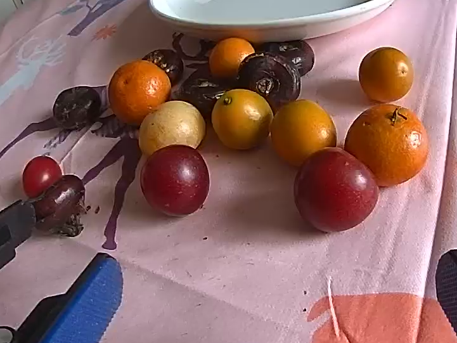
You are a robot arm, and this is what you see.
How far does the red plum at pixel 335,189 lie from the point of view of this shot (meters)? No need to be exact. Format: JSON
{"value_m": 0.18}
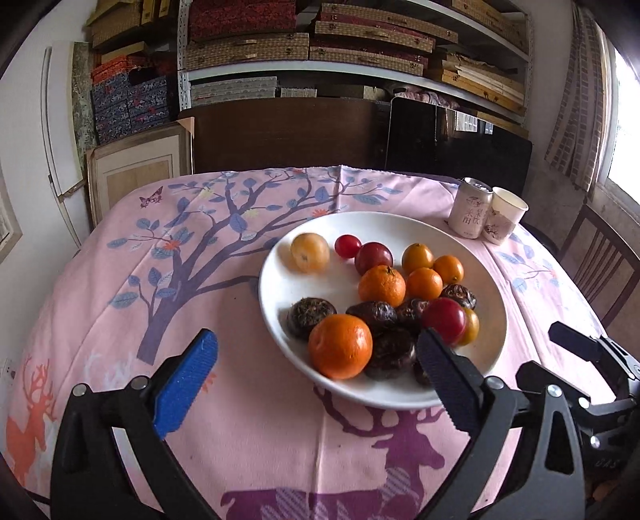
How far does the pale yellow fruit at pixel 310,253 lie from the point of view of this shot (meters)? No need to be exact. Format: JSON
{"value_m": 0.25}
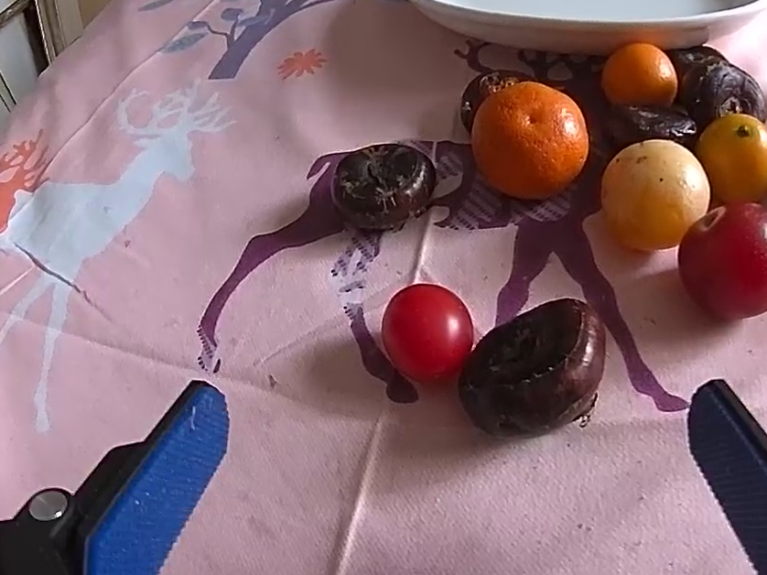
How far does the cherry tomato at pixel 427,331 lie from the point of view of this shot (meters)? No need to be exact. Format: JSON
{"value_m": 0.16}
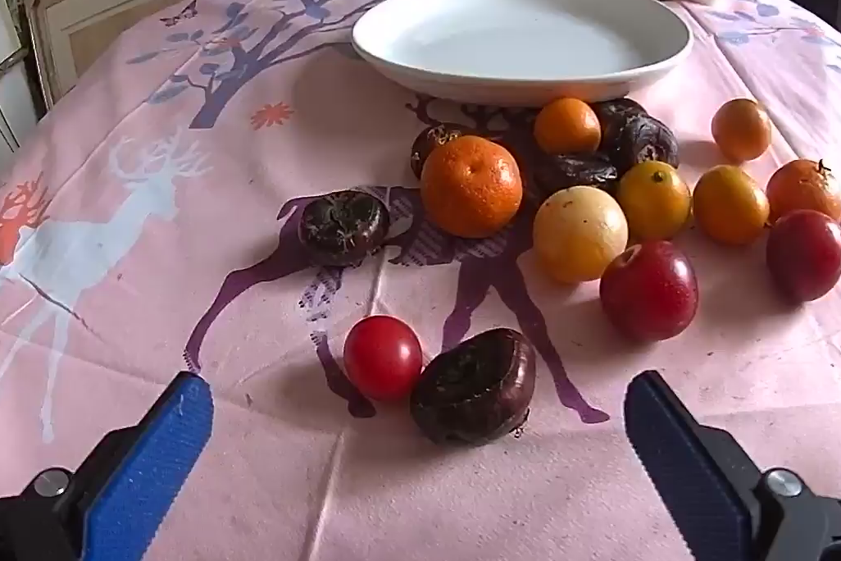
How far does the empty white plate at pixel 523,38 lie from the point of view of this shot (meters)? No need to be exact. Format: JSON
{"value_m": 0.39}
